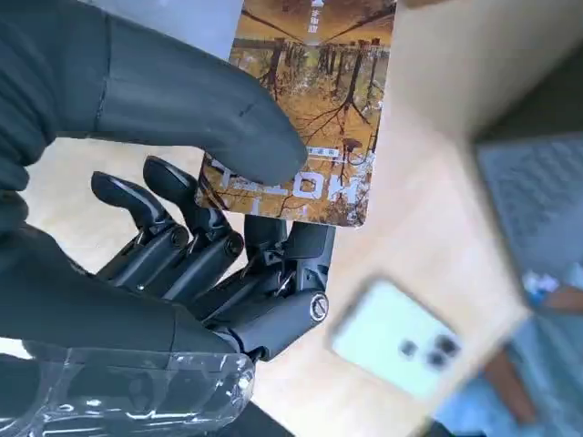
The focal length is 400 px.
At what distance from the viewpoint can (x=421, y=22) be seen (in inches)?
11.62

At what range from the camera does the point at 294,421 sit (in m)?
0.347

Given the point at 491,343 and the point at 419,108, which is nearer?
the point at 419,108

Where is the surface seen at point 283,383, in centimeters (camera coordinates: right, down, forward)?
(-0.7, 14.0, 33.2)

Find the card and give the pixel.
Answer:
[311,119]

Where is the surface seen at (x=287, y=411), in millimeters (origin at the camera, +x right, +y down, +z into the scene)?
(-4, 168, 341)

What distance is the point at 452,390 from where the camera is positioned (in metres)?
0.426

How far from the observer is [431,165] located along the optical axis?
334 millimetres

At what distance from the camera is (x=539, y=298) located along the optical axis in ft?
1.459

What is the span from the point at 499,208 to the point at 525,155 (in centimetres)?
5.8

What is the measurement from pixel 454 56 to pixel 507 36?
0.058 m

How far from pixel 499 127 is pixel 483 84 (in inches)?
1.70

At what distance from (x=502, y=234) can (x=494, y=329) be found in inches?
4.42

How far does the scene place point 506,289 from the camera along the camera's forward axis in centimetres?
41.9

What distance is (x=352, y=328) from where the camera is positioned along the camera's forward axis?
34.2 cm

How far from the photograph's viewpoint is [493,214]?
380mm
